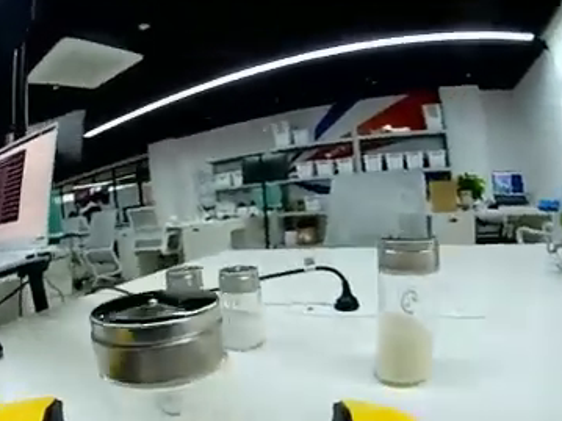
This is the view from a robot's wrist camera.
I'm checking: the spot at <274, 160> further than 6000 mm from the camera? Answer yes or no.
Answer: No.
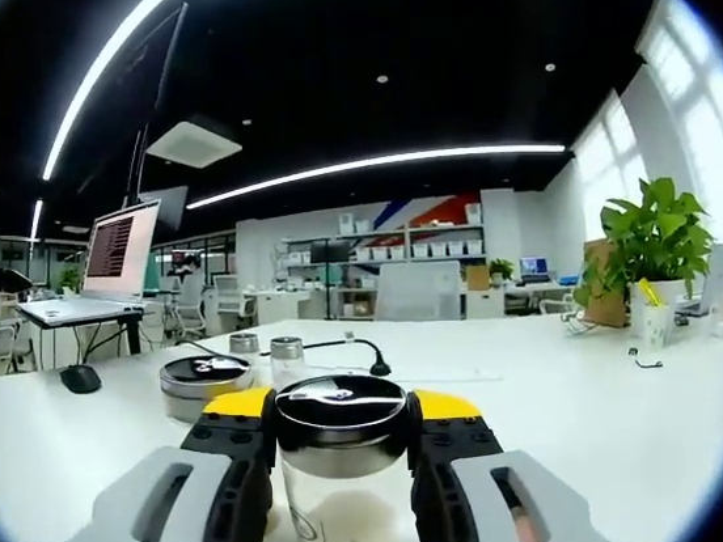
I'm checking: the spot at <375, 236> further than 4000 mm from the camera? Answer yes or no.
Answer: Yes.
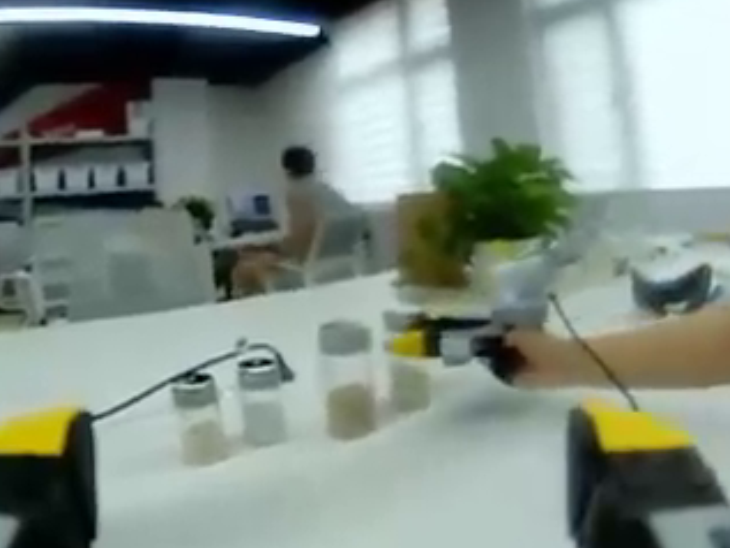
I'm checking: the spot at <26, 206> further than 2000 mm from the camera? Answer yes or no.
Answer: Yes.
